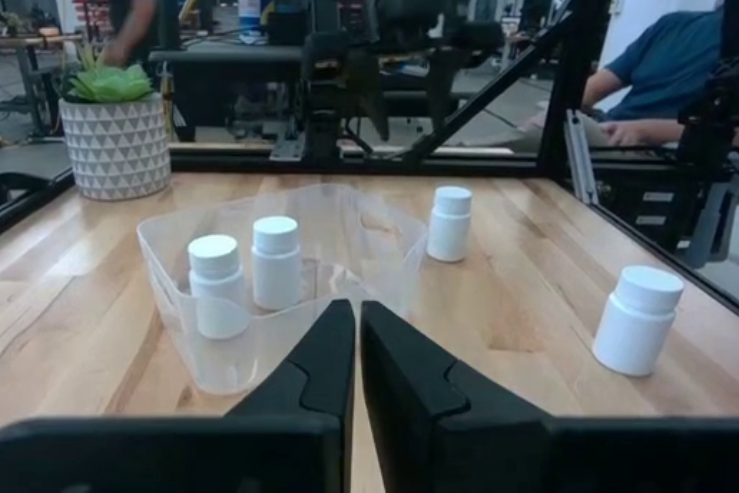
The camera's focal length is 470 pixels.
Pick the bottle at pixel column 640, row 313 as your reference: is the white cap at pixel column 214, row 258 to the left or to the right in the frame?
Left.
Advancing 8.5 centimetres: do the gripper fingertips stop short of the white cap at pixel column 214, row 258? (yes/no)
Yes.
